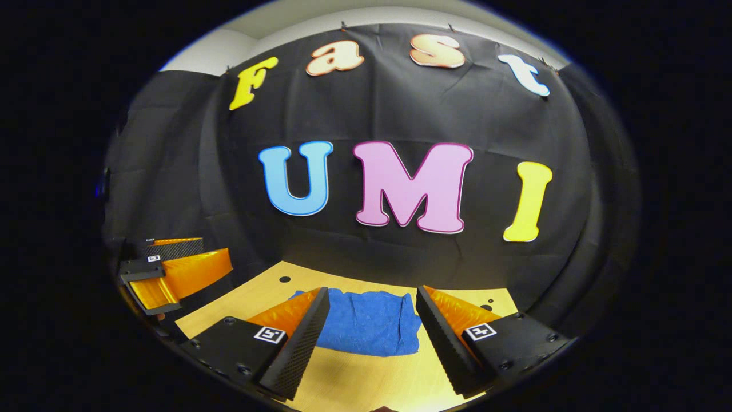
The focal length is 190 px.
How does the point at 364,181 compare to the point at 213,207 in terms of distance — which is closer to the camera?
the point at 364,181

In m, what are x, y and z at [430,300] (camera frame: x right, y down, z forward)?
(0.047, 0.076, 0.116)

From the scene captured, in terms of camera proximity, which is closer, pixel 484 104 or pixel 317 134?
pixel 484 104

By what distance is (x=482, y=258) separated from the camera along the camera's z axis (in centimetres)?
54.4

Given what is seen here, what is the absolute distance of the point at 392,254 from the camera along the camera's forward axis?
64.6 cm

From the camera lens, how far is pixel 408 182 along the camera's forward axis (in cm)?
53.1

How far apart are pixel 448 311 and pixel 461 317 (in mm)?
12

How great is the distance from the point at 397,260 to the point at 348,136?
51.8cm

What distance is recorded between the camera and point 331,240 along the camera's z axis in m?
0.70

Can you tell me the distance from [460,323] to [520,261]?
69.0 centimetres

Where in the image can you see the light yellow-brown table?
(354,384)

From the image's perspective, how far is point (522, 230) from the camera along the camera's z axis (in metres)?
0.46

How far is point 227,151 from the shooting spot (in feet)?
2.22

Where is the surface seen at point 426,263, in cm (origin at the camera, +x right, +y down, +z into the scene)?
(21.4, 21.9, 61.8)

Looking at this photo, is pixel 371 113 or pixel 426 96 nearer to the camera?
pixel 426 96

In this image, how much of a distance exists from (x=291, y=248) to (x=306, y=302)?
2.451 ft

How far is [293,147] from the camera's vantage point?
1.939 feet

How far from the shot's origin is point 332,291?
66.1 centimetres

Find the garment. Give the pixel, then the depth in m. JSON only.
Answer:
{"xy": [368, 320], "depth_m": 0.498}
